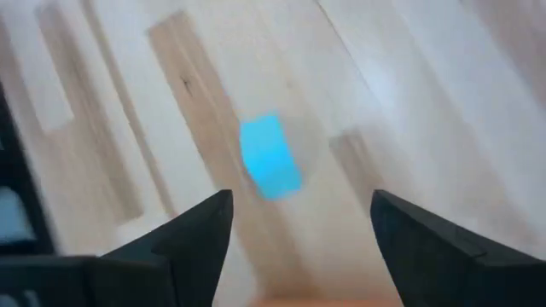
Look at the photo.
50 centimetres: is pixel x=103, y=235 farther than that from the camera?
No
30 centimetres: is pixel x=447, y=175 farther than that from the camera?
No
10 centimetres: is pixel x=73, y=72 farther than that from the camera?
Yes
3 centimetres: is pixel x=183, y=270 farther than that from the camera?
Yes
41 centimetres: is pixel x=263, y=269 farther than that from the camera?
No
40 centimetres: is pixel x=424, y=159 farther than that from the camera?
No
